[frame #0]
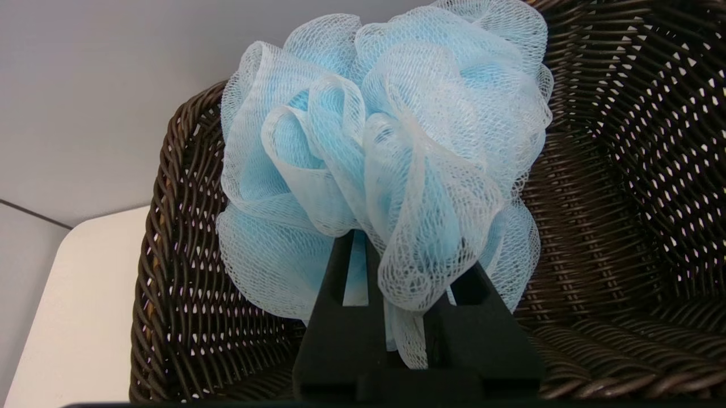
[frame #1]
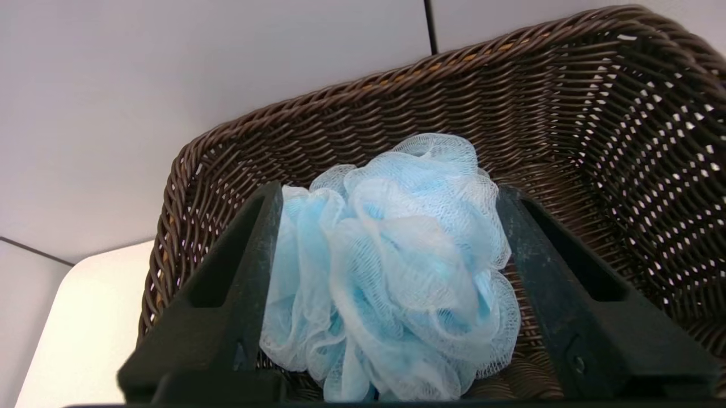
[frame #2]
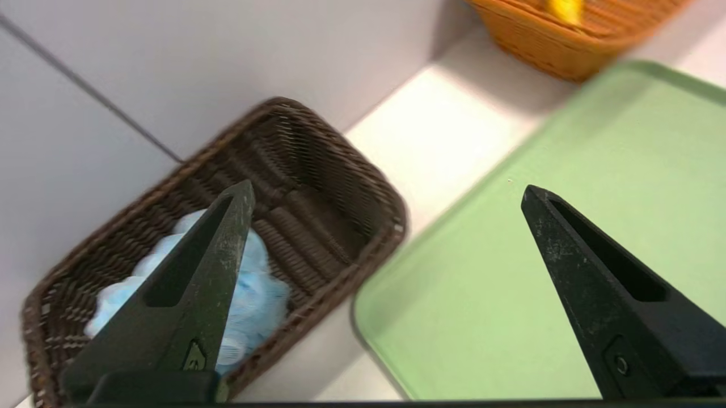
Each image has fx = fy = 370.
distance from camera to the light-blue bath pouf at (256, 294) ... 27 centimetres
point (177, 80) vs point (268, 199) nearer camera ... point (177, 80)
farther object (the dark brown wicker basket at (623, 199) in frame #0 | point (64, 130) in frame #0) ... point (64, 130) in frame #0
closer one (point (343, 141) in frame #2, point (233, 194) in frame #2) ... point (233, 194) in frame #2
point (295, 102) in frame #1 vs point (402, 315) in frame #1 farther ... point (295, 102) in frame #1
